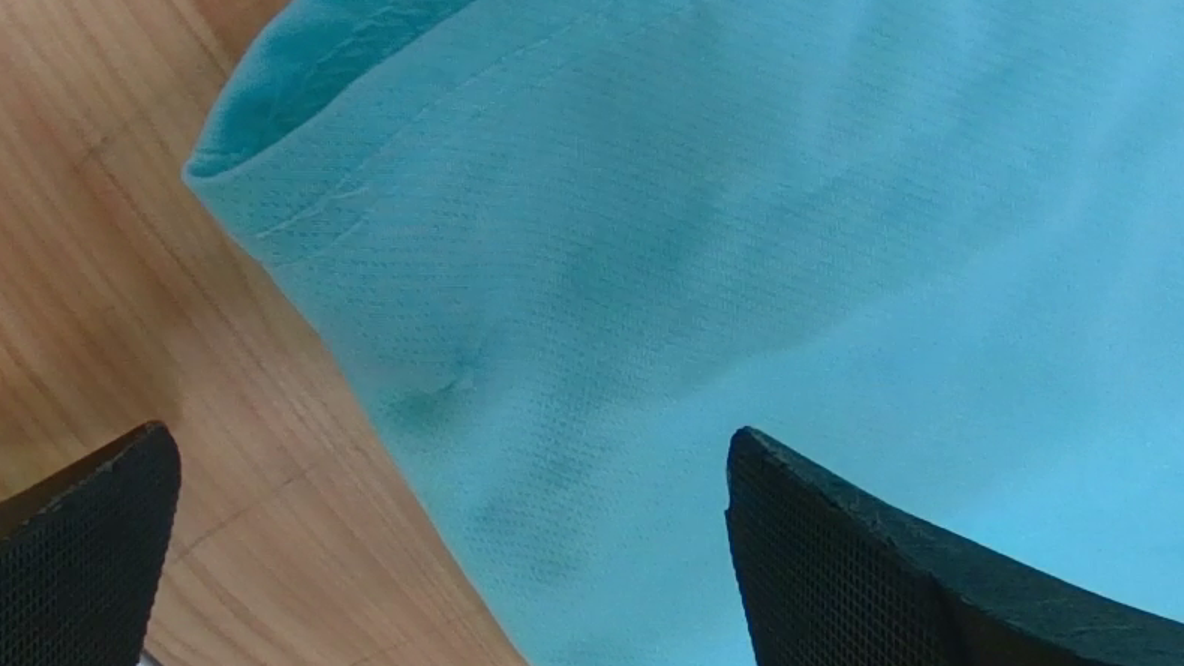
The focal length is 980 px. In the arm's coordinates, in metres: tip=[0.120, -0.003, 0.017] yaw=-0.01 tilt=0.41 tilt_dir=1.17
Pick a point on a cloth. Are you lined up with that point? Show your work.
Cloth: pixel (831, 122)
Where the gripper would land: (435, 395)
Offset right in the picture ≈ 0.063 m
Offset up in the picture ≈ 0.045 m
Picture right, in the arm's axes = (cos(yaw), sin(yaw)) = (cos(-0.01), sin(-0.01)) = (1.000, -0.010)
Picture up, in the arm's axes = (-sin(yaw), cos(yaw)) = (0.010, 1.000)
Move = offset right · picture right + offset up · picture up = 0.063 · (1.000, -0.010) + 0.045 · (0.010, 1.000) = (0.063, 0.044) m
Goal = tip + move = (0.120, -0.003) + (0.063, 0.044) = (0.183, 0.041) m
Length of the move = √(0.063² + 0.044²) = 0.077 m
Lined up (within 0.02 m)? 0.077 ≥ 0.02, so no
